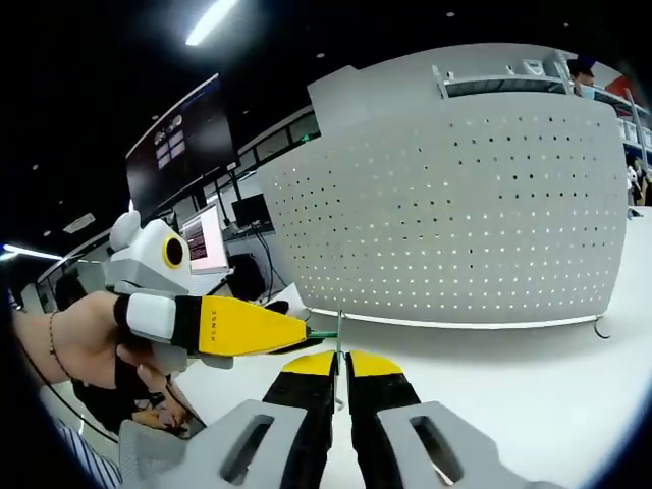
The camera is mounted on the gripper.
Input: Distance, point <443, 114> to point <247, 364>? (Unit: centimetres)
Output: 57.1 cm.
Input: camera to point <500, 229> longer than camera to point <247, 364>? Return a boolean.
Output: False
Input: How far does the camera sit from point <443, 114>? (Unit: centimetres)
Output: 21.9 cm.
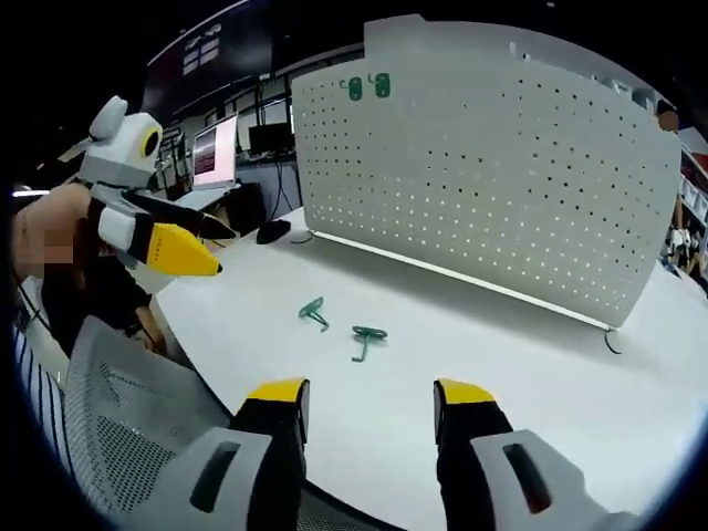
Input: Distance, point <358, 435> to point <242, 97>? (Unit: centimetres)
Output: 602.4 cm.
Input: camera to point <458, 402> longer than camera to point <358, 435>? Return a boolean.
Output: False
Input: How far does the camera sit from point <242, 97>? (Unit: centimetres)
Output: 360.7 cm.
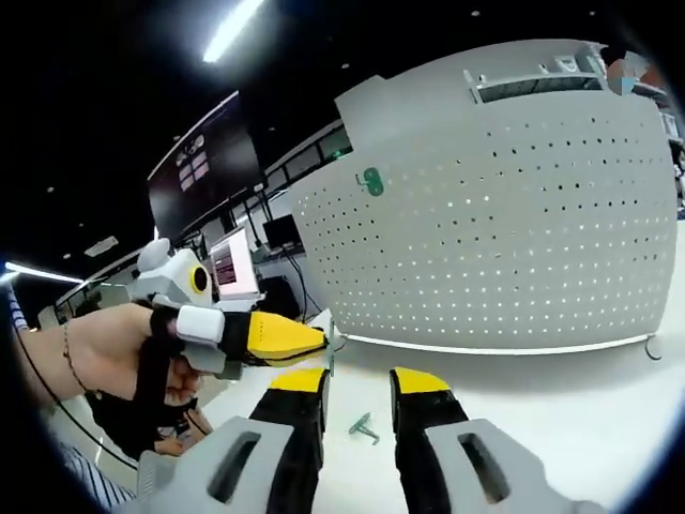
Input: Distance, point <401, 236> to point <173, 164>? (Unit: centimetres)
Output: 83.9 cm.
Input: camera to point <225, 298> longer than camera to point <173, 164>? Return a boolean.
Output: True
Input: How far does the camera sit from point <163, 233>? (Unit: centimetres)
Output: 66.6 cm.
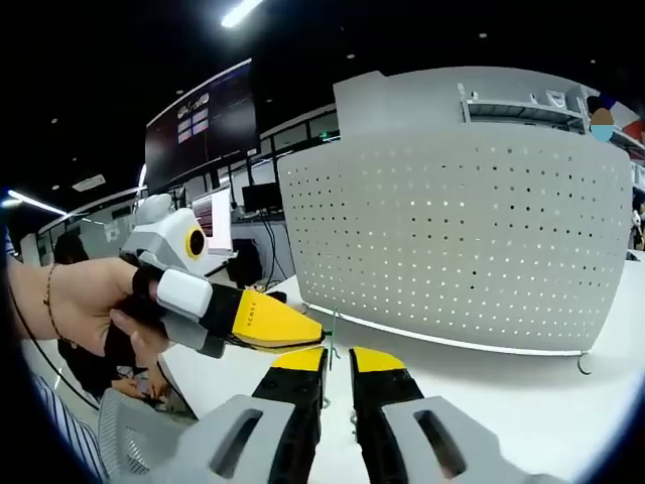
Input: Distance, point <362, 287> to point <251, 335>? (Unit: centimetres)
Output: 33.7 cm.
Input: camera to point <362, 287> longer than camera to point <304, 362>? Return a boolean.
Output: True
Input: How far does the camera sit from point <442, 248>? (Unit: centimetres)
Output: 29.7 cm.
